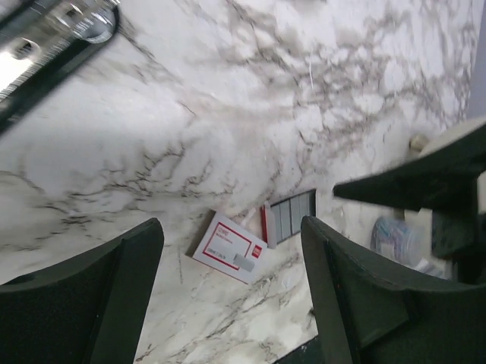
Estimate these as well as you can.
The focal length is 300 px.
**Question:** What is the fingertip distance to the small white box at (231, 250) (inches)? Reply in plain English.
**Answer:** Distance from the fingertips to the small white box at (231, 250): 3.9 inches.

